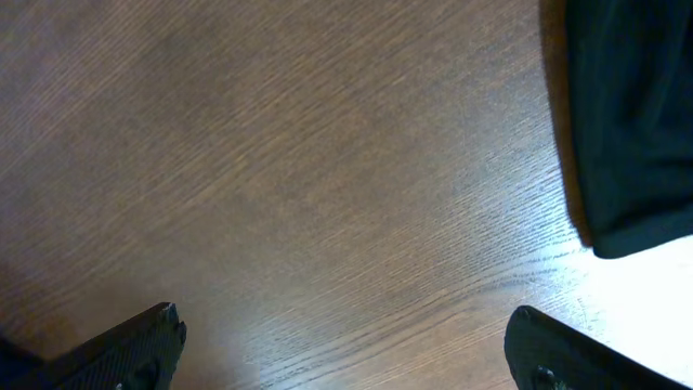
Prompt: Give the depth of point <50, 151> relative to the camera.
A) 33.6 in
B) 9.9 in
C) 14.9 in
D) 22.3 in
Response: B) 9.9 in

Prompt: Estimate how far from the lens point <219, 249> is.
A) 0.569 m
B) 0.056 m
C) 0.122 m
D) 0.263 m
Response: D) 0.263 m

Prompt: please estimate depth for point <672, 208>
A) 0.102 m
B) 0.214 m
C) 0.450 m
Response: B) 0.214 m

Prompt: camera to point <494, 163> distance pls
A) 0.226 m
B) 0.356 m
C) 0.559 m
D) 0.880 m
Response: A) 0.226 m

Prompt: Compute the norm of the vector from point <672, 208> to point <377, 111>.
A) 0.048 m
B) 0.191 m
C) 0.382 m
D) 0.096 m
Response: B) 0.191 m

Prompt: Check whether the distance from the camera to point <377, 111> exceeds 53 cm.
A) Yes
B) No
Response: B) No

